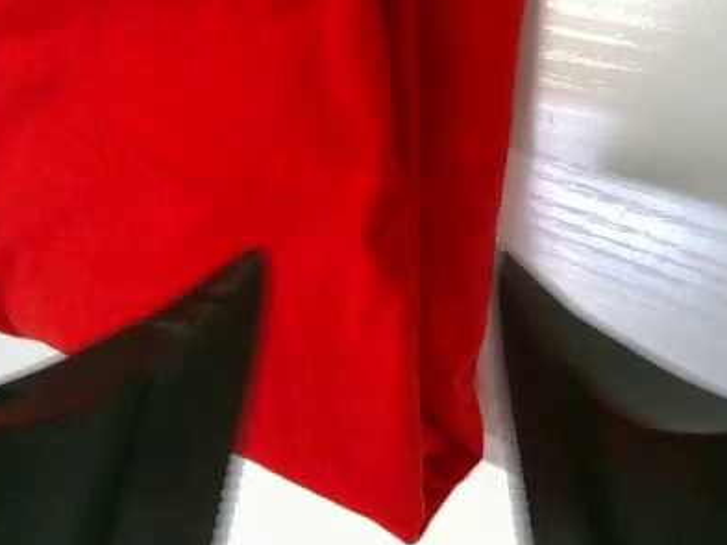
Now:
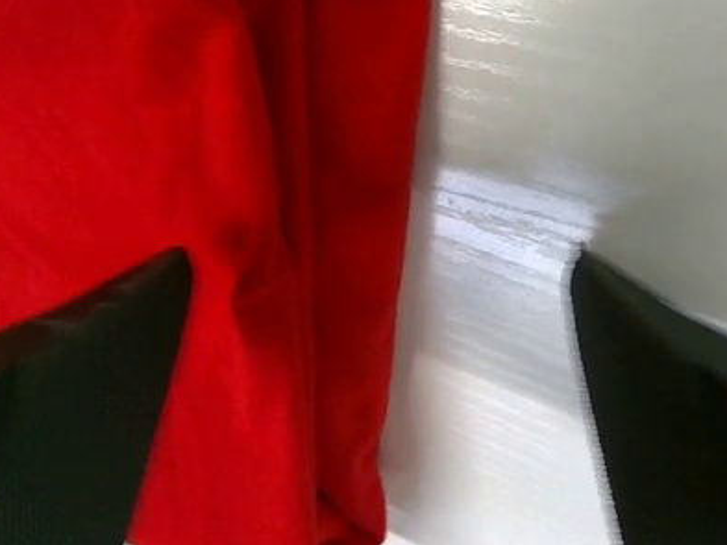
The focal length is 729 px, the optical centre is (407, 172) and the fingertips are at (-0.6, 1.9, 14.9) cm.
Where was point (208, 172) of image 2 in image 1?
[323, 82]
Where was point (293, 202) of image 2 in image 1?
[402, 112]
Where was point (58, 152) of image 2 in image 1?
[180, 76]
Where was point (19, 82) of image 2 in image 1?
[147, 8]
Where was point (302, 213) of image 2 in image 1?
[410, 123]
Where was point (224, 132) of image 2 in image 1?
[340, 40]
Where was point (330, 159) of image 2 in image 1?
[436, 73]
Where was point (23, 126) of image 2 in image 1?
[149, 52]
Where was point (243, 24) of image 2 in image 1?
out of view
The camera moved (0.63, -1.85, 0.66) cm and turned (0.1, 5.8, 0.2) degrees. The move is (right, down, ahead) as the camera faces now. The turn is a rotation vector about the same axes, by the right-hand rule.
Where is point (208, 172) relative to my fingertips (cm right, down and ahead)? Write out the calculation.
In image 1: (323, 82)
Lens distortion: small
Without the rotation = (323, 82) rotated by (-0.1, -5.8, -0.2) degrees = (247, 82)
Shift in y = 82 - 172 = -90 px
Pixels from centre = 82 - 172 = -90 px
Depth = (focal length * move down - pixels from centre * move ahead) / shift = (729 * (-1.85) - (-90) * 0.66) / (-90) = (-1348.65 - (-59.4)) / (-90) = -1289.25 / (-90) = 14.3 cm
Right of the camera = (x - centre x) * depth / focal length = (208 - 407) * 14.3 / 729 = -3.9 cm
Down from the camera = (y - centre y) * depth / focal length = (172 - 172) * 14.3 / 729 = 0.0 cm
From the fingertips = (right, down, depth) - fingertips = (-3.9, 0.0, 14.3) - (-0.6, 1.9, 14.9) = (-3.3, -1.9, -0.6) cm
Would closing now pinch that exact spot? maybe
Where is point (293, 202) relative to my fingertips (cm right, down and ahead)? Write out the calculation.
In image 1: (402, 112)
Lens distortion: small
Without the rotation = (402, 112) rotated by (-0.1, -5.8, -0.2) degrees = (328, 113)
Shift in y = 113 - 202 = -89 px
Pixels from centre = 113 - 172 = -59 px
Depth = (focal length * move down - pixels from centre * move ahead) / shift = (729 * (-1.85) - (-59) * 0.66) / (-89) = (-1348.65 - (-38.94)) / (-89) = -1309.71 / (-89) = 14.7 cm
Right of the camera = (x - centre x) * depth / focal length = (293 - 407) * 14.7 / 729 = -2.3 cm
Down from the camera = (y - centre y) * depth / focal length = (202 - 172) * 14.7 / 729 = 0.6 cm
From the fingertips = (right, down, depth) - fingertips = (-2.3, 0.6, 14.7) - (-0.6, 1.9, 14.9) = (-1.7, -1.3, -0.2) cm
Would closing now pinch that exact spot? maybe
